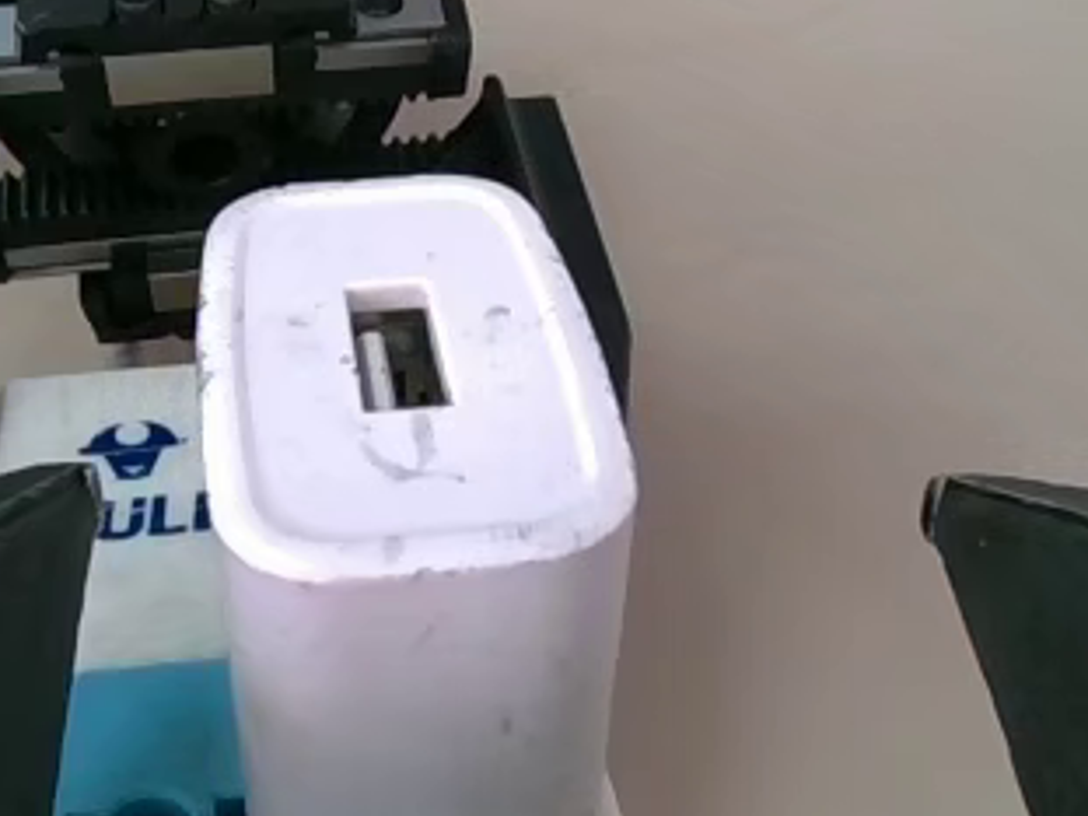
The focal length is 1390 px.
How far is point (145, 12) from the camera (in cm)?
15.2
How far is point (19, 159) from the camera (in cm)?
17.4
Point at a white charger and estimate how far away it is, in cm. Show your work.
Location: (414, 446)
Endpoints: (227, 626), (624, 580)
Size in the image = √((624 − 227)² + (626 − 580)²) = 400 px
Actual size ≈ 2.5 cm
Depth = focal length × actual size ÷ size in the image = 1390 × 2.5 ÷ 400 = 8.7 cm
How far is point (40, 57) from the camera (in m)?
0.157
